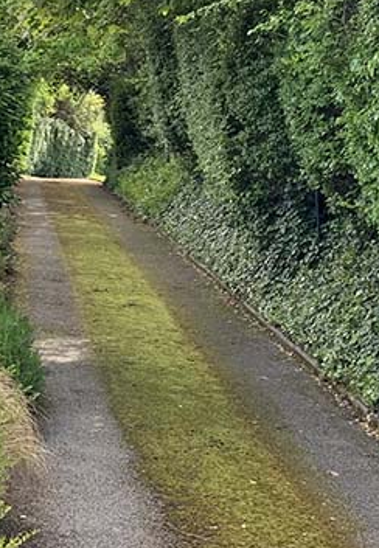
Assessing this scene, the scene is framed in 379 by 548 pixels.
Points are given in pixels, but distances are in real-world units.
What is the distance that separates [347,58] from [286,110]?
2.41 metres

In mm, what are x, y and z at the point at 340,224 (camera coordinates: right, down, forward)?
(1905, -625, 11674)

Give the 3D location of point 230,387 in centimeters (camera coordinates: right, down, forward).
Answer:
(43, 119, 980)

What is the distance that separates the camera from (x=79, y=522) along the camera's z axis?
605cm

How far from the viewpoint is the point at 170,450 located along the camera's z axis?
7.65 meters

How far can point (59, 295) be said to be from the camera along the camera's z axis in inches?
538

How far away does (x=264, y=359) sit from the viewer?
1110 centimetres

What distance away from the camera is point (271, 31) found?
11360mm

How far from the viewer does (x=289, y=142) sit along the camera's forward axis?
40.5 ft

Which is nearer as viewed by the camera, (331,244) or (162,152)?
(331,244)

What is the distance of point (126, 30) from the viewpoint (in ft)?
60.4

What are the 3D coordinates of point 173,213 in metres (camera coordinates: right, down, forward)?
(-0.38, -1.40, 21.55)

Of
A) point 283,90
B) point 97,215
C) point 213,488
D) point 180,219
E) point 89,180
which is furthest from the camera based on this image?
point 89,180

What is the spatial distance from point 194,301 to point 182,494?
7.71 metres

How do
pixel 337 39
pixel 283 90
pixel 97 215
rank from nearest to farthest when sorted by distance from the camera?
pixel 337 39 → pixel 283 90 → pixel 97 215

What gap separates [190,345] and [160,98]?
10.6 meters

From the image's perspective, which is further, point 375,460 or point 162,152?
point 162,152

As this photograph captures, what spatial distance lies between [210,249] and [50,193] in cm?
1397

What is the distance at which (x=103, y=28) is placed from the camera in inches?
605

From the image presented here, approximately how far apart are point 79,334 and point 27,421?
450 cm

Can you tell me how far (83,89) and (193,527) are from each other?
29405 mm

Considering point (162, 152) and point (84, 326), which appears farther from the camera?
point (162, 152)

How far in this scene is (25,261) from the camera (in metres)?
16.3
